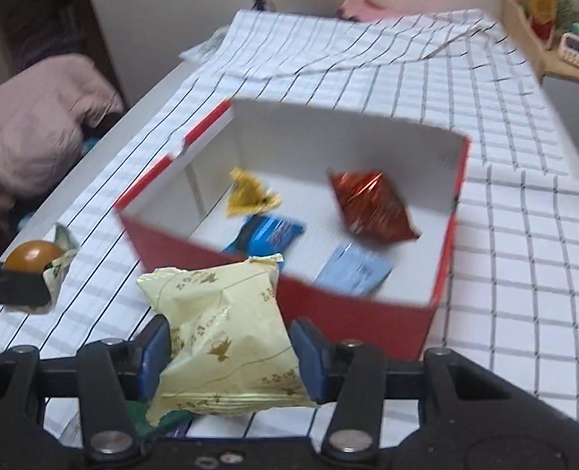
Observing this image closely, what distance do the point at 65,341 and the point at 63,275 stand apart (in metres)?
0.218

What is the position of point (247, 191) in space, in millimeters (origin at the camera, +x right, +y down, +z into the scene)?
(-48, -50, 469)

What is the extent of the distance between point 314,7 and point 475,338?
3.271ft

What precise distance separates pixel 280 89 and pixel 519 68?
492 millimetres

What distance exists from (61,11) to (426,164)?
353.7 cm

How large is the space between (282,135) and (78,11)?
291.1cm

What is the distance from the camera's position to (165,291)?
0.456 ft

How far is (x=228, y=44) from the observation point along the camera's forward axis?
87.2 centimetres

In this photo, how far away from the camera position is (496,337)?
33.5 cm

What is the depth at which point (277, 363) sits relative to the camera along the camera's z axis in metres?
0.129

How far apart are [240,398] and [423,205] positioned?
0.376 meters

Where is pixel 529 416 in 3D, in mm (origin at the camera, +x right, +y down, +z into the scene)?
(46, 33, 61)

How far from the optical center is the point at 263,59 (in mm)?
806

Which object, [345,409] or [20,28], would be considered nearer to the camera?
[345,409]

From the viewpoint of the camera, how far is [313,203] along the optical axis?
0.481 m

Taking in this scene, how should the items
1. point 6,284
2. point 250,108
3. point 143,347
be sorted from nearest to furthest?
1. point 143,347
2. point 6,284
3. point 250,108

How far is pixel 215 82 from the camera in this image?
0.736 metres

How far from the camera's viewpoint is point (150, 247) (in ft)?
1.152

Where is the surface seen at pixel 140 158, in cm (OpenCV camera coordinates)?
(-22.8, -11.9, 59.1)

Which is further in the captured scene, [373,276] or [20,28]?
[20,28]

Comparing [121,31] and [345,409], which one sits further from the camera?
[121,31]

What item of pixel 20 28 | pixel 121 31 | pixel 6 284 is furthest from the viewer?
pixel 20 28

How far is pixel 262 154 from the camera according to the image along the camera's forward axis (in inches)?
19.90
